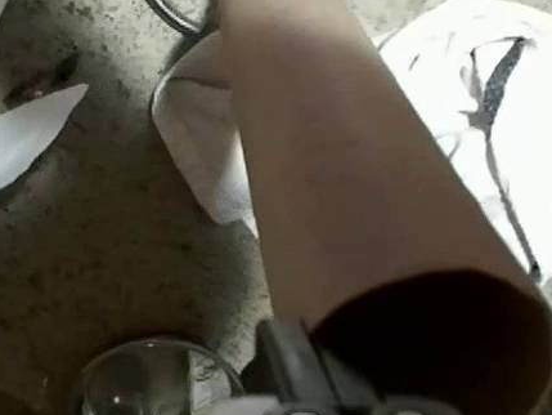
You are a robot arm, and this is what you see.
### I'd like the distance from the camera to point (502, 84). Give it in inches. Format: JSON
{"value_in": 23.0}

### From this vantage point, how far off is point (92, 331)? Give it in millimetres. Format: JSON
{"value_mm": 670}

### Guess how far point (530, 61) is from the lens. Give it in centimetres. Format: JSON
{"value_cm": 58.3}

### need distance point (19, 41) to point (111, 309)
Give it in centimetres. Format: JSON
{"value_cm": 20.2}

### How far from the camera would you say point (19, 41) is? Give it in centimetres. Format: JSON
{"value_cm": 56.9}

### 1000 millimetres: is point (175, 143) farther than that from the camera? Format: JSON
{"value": false}

